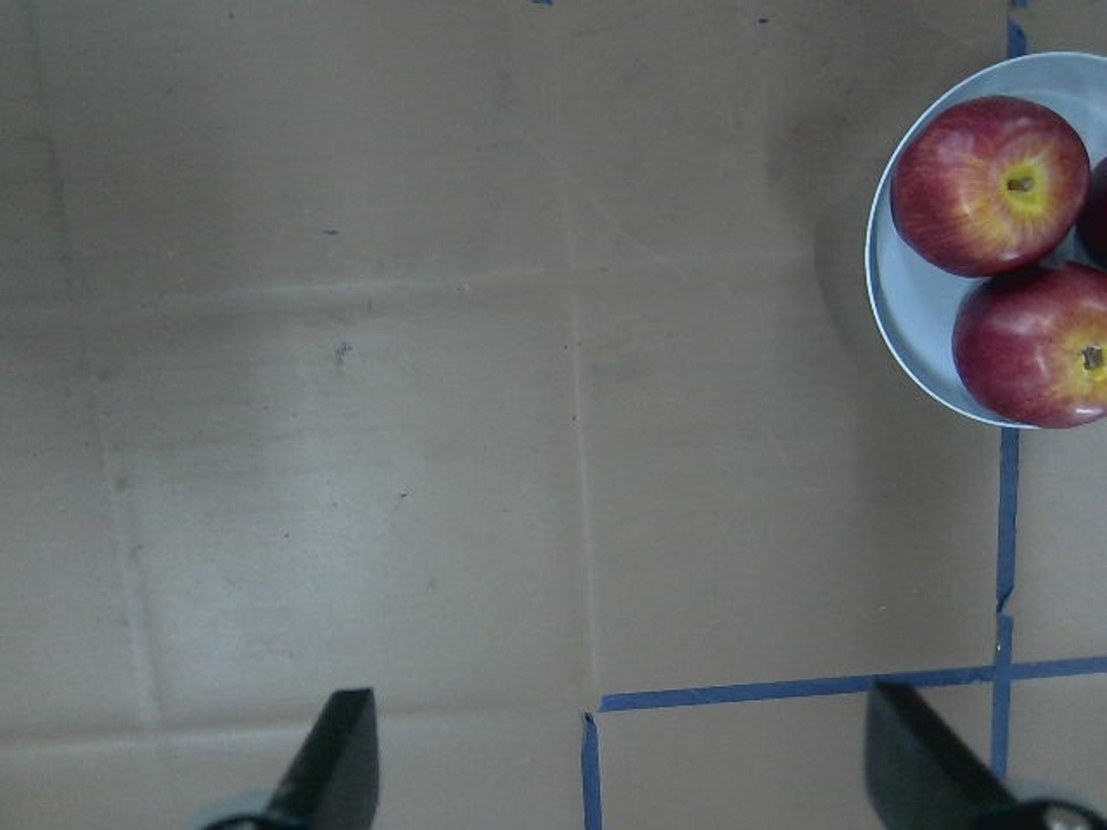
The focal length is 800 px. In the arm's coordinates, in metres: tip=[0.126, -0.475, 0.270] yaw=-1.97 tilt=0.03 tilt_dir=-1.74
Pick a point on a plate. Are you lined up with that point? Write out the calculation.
Plate: pixel (917, 298)
Going straight down, the gripper lands at: (571, 475)
Gap right in the image ≈ 0.178 m
Gap up in the image ≈ 0.090 m
Image right, in the arm's axes = (cos(yaw), sin(yaw)) = (cos(-1.97), sin(-1.97)) = (-0.389, -0.921)
Image up, in the arm's axes = (-sin(yaw), cos(yaw)) = (0.921, -0.389)
Move = gap right × image right + gap up × image up = 0.178 × (-0.389, -0.921) + 0.090 × (0.921, -0.389) = (0.014, -0.199) m
New position = tip + move = (0.126, -0.475) + (0.014, -0.199) = (0.140, -0.674) m
Length of the move = √(0.014² + (-0.199)²) = 0.199 m
Lined up (within 0.02 m)? 0.199 ≥ 0.02, so no
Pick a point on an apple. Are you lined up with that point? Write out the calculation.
Apple: pixel (990, 185)
Going straight down, the gripper lands at: (571, 475)
Gap right in the image ≈ 0.179 m
Gap up in the image ≈ 0.134 m
Image right, in the arm's axes = (cos(yaw), sin(yaw)) = (cos(-1.97), sin(-1.97)) = (-0.389, -0.921)
Image up, in the arm's axes = (-sin(yaw), cos(yaw)) = (0.921, -0.389)
Move = gap right × image right + gap up × image up = 0.179 × (-0.389, -0.921) + 0.134 × (0.921, -0.389) = (0.054, -0.217) m
New position = tip + move = (0.126, -0.475) + (0.054, -0.217) = (0.180, -0.692) m
Length of the move = √(0.054² + (-0.217)²) = 0.224 m
Lined up (within 0.02 m)? 0.224 ≥ 0.02, so no
